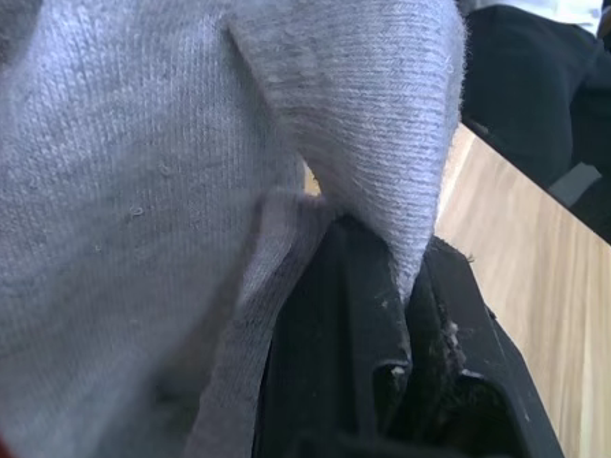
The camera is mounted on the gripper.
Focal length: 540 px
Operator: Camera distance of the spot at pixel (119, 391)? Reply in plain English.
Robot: I'd say 4.3 inches.
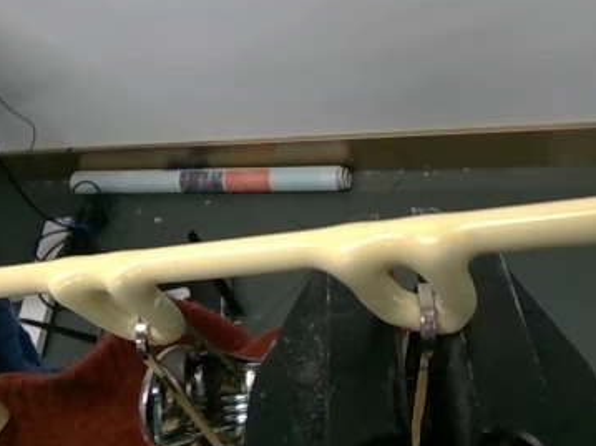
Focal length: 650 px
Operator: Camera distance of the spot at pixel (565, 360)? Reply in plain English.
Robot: I'd say 2.6 inches.
